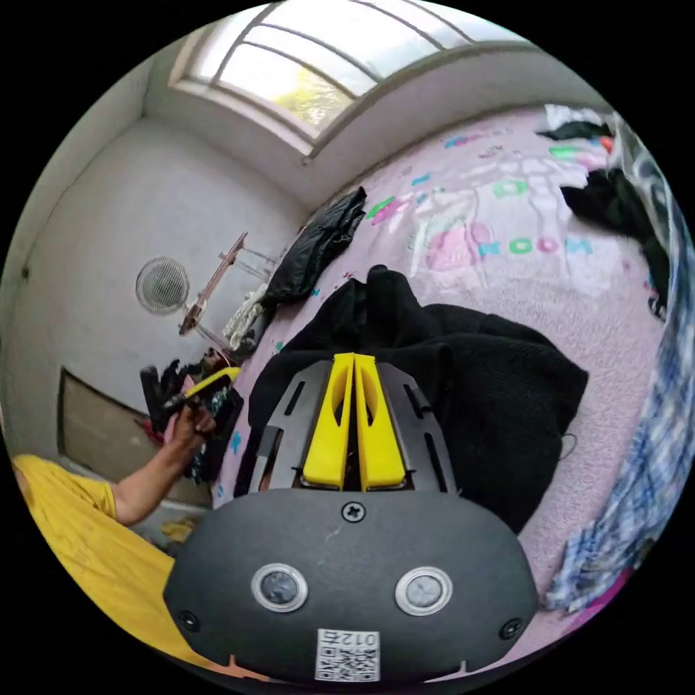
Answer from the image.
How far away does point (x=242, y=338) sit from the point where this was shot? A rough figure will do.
36 in.
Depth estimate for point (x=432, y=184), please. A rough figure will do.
19 in.
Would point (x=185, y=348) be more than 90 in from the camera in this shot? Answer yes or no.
No.
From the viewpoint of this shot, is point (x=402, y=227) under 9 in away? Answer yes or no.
No.
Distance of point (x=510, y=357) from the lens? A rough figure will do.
5 in.
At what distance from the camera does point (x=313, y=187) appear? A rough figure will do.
64 in.
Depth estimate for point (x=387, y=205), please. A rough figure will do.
25 in.
